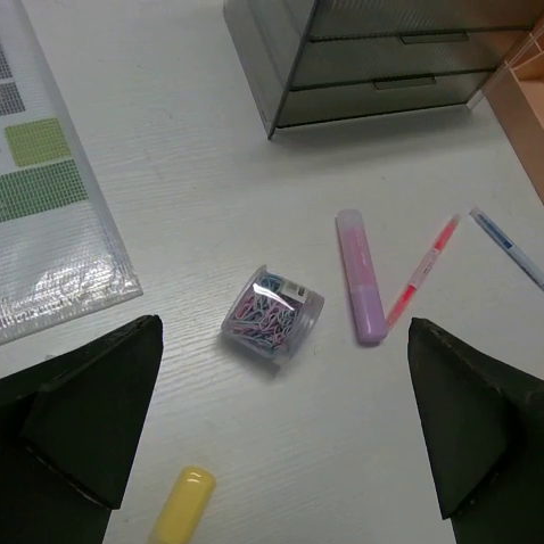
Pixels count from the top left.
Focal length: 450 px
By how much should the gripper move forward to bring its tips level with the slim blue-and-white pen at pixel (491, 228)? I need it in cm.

23.9 cm

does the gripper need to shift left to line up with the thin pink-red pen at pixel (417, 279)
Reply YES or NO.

NO

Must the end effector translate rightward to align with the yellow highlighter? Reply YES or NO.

NO

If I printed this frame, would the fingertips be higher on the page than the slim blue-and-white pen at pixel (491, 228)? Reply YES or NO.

NO

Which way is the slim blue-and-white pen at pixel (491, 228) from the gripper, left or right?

right

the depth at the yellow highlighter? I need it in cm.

28.2 cm

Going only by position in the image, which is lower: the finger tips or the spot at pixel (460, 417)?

the spot at pixel (460, 417)

